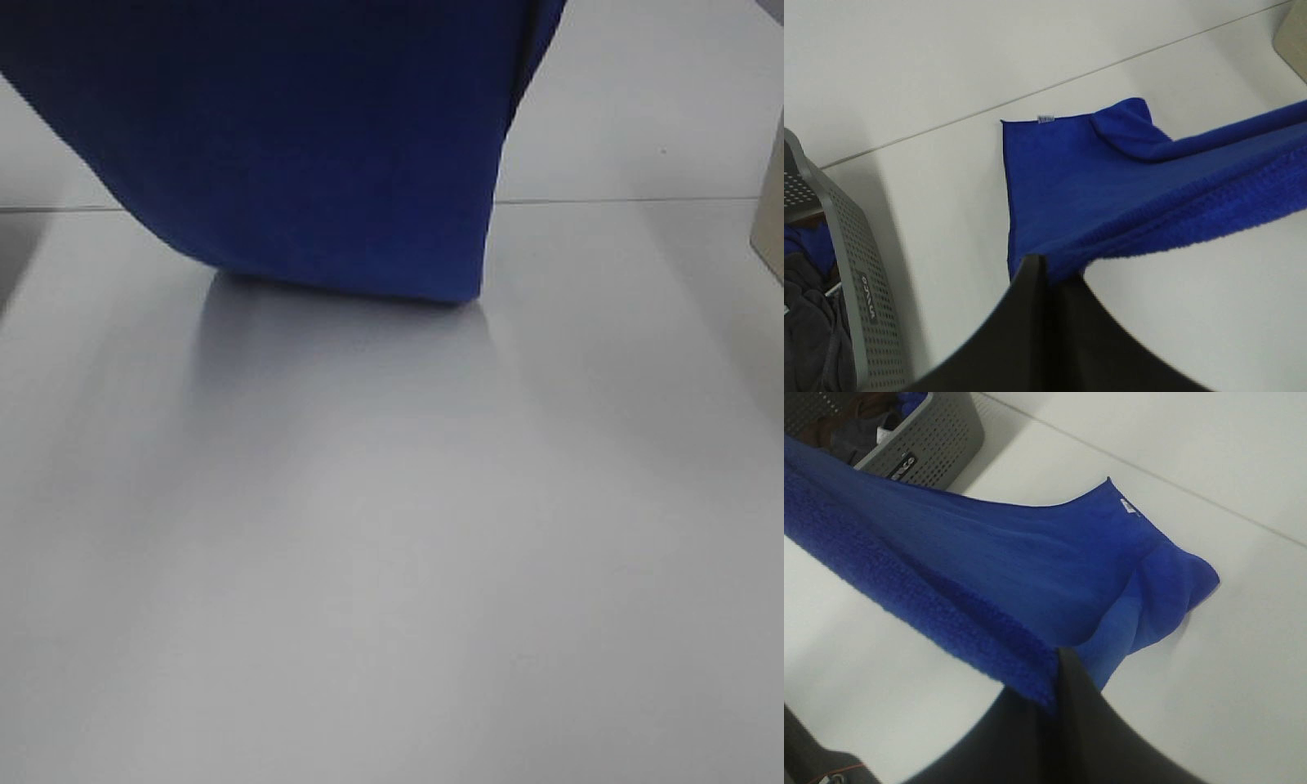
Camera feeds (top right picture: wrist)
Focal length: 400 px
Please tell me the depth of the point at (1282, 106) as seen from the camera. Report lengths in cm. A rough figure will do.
65 centimeters

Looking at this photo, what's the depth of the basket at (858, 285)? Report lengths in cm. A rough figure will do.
39 centimeters

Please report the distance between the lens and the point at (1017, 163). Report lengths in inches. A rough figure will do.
24 inches

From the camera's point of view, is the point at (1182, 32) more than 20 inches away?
yes

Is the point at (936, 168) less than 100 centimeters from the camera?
yes

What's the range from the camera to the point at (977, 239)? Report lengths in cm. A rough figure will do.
55 centimeters

